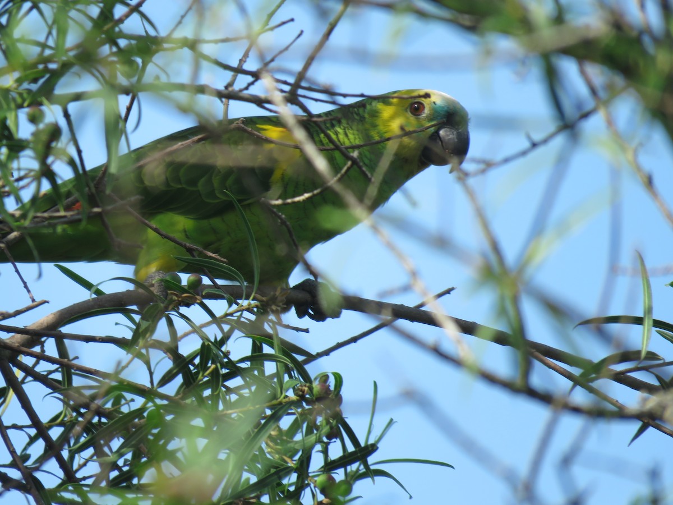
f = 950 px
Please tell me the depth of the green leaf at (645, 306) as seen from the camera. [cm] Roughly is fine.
Around 59 cm
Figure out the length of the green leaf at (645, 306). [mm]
Around 65 mm
